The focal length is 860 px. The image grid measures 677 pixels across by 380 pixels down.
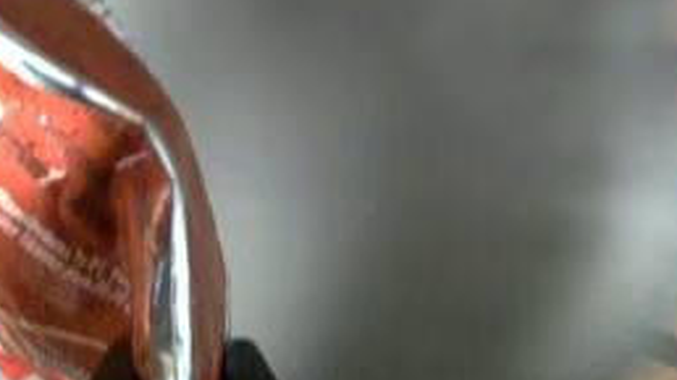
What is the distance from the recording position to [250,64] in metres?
0.219

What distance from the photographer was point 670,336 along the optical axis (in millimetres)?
285

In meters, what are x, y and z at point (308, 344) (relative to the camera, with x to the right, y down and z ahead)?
(-0.010, 0.042, 0.246)

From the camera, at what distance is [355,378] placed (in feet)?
0.834

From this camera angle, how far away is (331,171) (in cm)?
23.7

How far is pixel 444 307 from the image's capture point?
0.263 m

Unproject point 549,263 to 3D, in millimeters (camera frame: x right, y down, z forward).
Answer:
(61, 21, 275)

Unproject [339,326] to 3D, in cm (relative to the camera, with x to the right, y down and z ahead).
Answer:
(-0.1, 3.8, 24.9)

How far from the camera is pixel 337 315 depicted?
0.812 ft

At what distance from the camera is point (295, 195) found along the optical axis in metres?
0.233

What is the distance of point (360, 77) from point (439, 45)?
25 mm

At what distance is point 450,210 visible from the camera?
0.256 metres

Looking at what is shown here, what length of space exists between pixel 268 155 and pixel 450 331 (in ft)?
0.261

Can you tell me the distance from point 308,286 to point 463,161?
0.057m

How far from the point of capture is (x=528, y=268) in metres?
0.272

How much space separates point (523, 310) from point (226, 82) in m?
0.118
